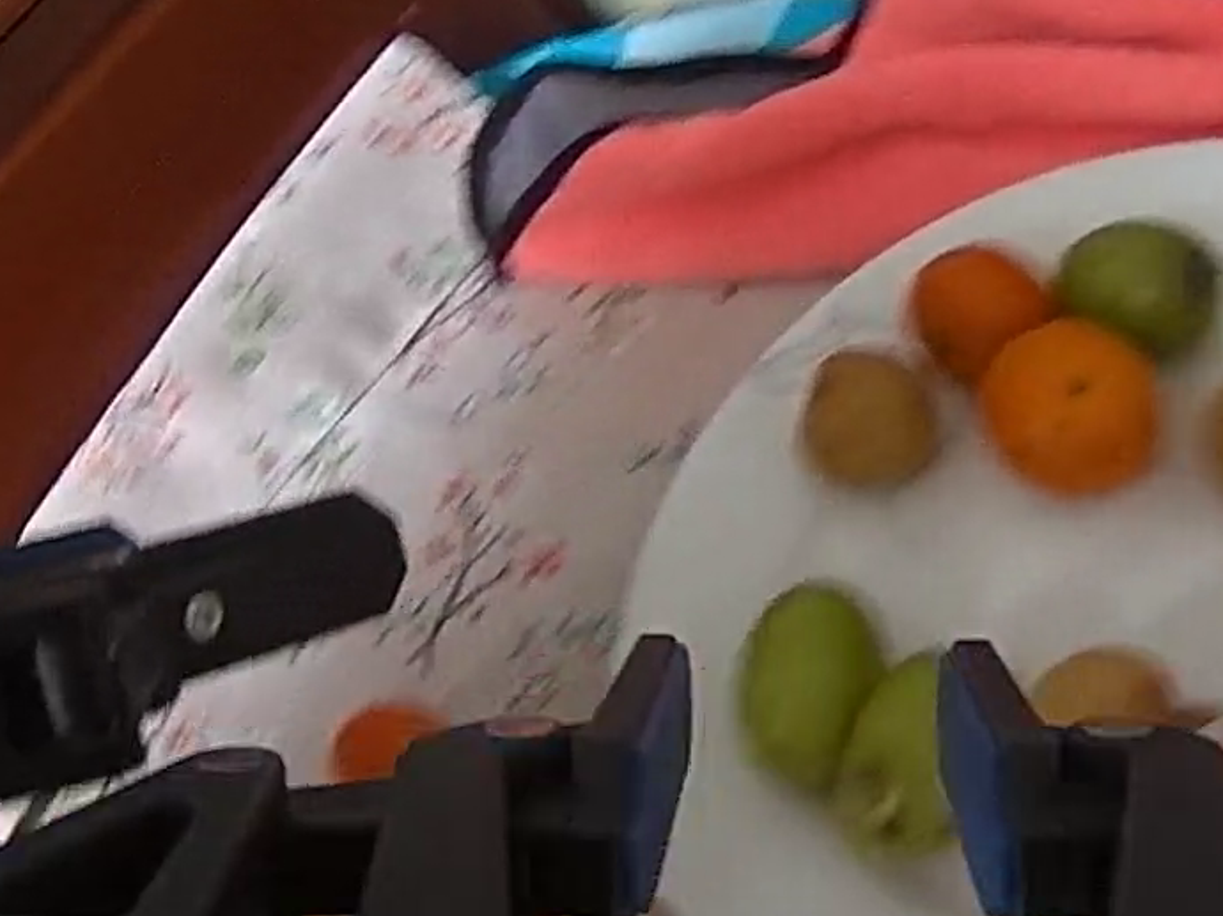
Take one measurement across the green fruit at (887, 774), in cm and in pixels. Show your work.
Physical size ≈ 2.8 cm
Endpoints: (879, 681), (894, 851)
Size in pixels = √((894 - 879)² + (851 - 681)²) = 171 px
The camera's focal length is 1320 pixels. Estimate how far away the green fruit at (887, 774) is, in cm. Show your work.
Depth = focal length · physical size / size in pixels = 1320 · 2.8 / 171 = 21.6 cm
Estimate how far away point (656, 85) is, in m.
0.384
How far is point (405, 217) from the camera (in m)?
0.424
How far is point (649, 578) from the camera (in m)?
0.272
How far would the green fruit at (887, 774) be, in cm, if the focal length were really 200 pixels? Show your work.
Depth = focal length · physical size / size in pixels = 200 · 2.8 / 171 = 3.3 cm
